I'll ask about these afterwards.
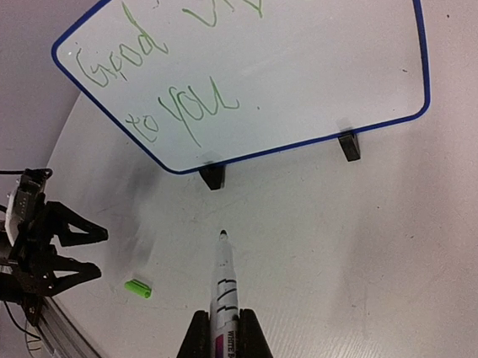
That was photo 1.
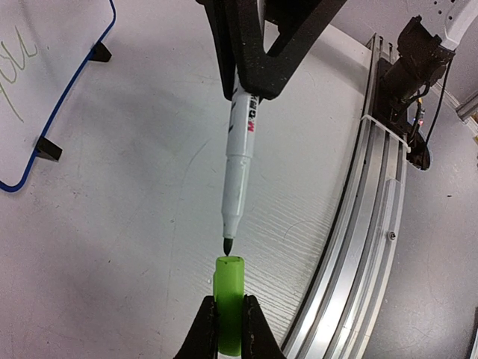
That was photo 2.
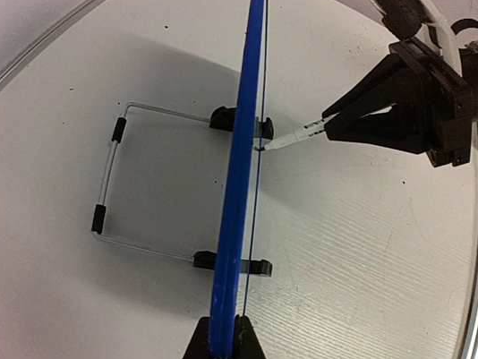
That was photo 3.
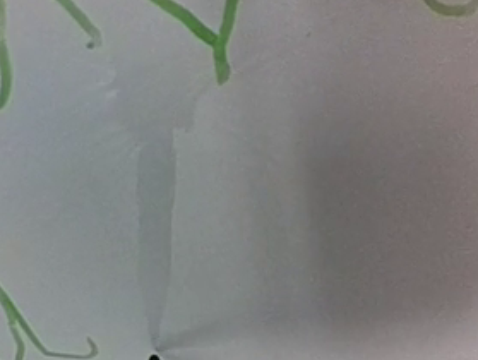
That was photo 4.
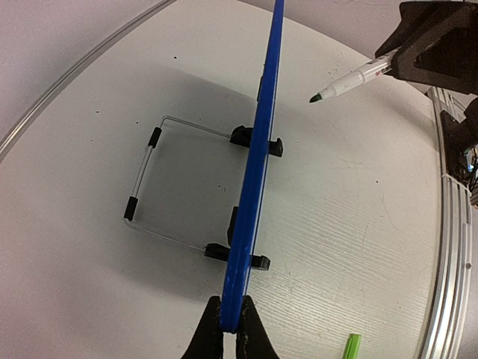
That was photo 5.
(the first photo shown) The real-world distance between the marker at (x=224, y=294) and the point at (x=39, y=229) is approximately 28 centimetres.
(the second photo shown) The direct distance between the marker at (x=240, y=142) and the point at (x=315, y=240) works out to 21 centimetres.
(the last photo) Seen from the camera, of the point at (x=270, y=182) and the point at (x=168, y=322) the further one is the point at (x=270, y=182).
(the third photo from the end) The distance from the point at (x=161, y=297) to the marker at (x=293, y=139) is 18 centimetres.
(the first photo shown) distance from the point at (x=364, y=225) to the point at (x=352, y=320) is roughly 9 centimetres
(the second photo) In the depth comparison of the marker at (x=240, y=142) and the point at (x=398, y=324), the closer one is the marker at (x=240, y=142).
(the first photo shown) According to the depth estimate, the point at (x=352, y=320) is 22 centimetres from the camera.
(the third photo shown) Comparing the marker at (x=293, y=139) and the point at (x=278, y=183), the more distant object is the point at (x=278, y=183).
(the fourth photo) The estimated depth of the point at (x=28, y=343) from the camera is 14 centimetres.
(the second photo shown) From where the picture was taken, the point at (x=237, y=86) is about 9 centimetres away.
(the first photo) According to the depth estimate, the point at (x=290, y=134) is 28 centimetres from the camera.
